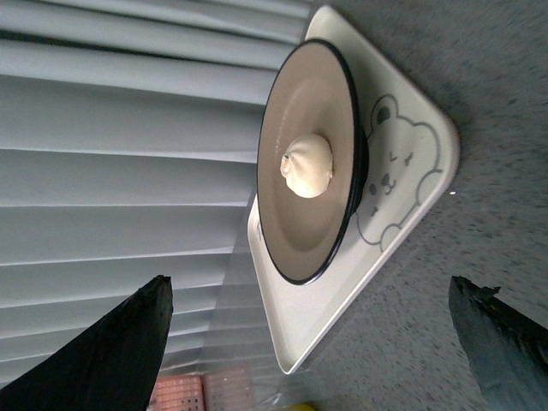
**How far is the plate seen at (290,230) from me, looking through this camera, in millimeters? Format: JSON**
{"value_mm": 373}

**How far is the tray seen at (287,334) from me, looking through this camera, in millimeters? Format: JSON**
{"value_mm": 453}

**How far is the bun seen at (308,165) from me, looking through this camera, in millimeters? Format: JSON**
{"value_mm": 304}

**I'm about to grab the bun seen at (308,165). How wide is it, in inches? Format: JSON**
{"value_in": 1.9}

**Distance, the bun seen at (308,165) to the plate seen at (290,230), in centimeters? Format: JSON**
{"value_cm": 9.4}

